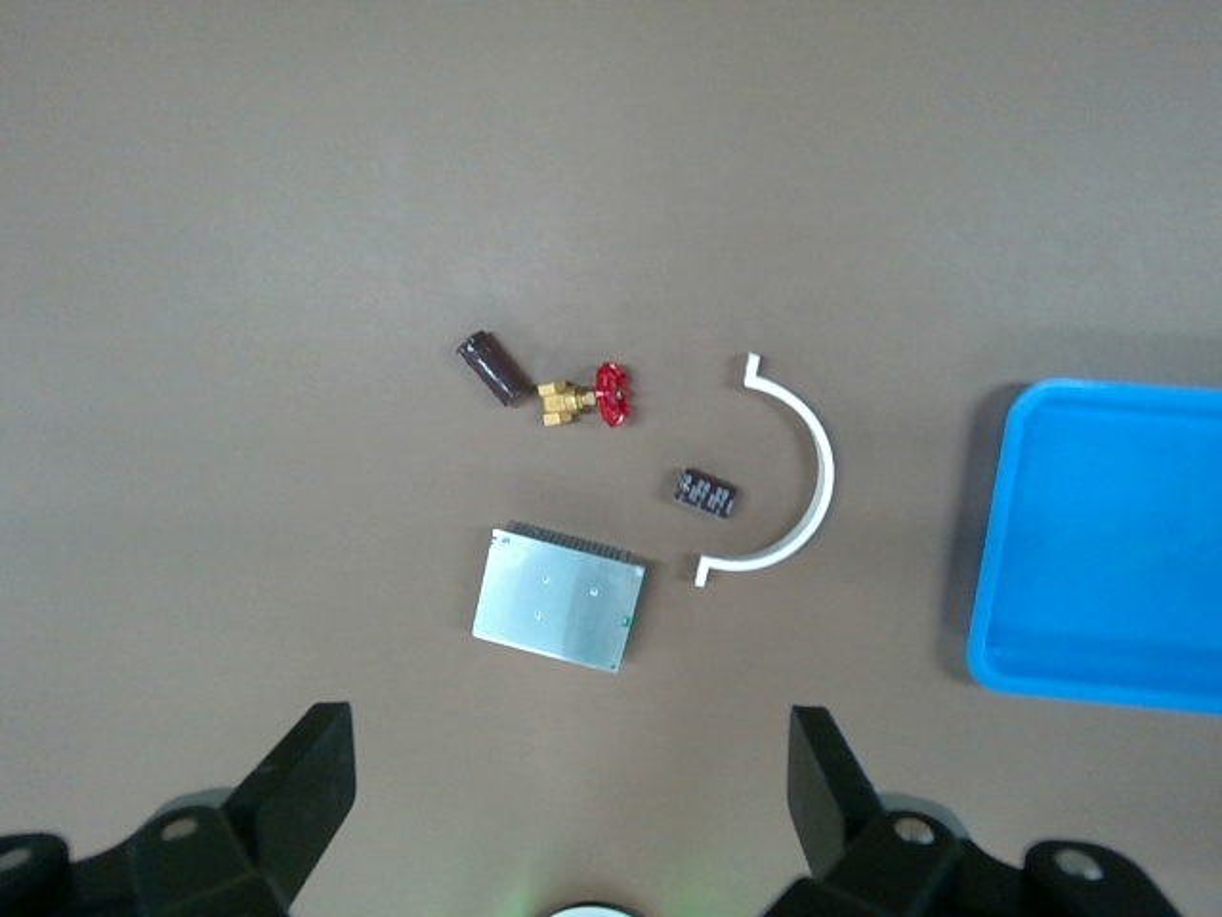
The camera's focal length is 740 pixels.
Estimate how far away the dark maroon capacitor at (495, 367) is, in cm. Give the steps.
Real size ~ 6.2 cm
Opposite edges: (470, 338), (520, 396)
Size in the image = sqrt((520 - 470)**2 + (396 - 338)**2) = 77 px
Depth = focal length * real size / size in the image = 740 * 6.2 / 77 = 59.6 cm
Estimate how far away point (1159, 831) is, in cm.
66.0
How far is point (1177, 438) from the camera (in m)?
0.595
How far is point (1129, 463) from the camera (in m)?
0.602
